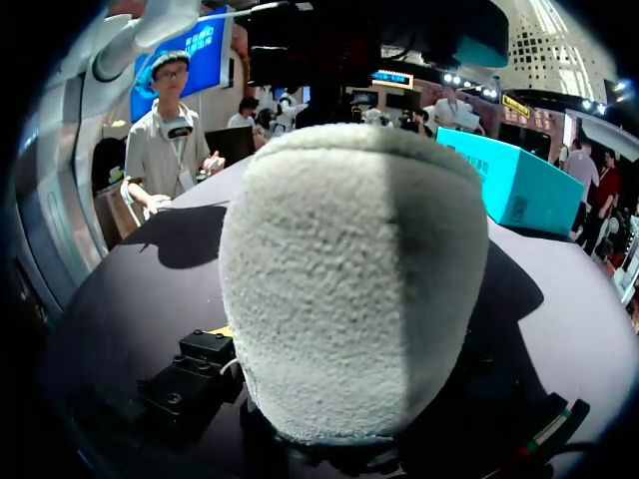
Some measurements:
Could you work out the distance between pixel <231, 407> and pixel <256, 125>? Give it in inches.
About 125.2 in
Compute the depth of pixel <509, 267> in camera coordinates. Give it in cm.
About 18.9 cm
